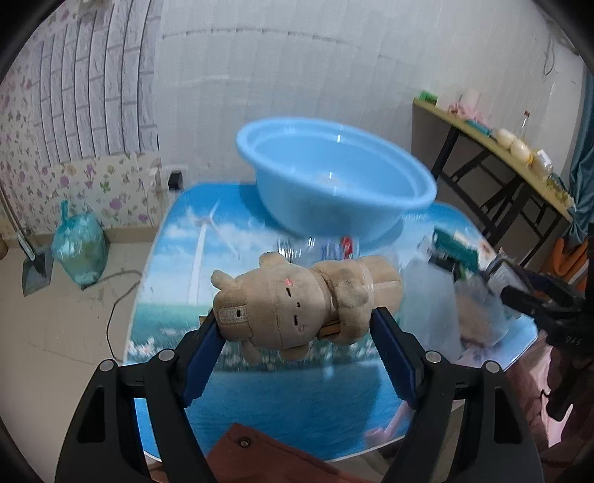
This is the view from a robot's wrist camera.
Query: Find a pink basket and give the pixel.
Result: I don't see the pink basket anywhere in the frame.
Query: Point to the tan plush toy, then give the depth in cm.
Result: (297, 293), 9.8 centimetres
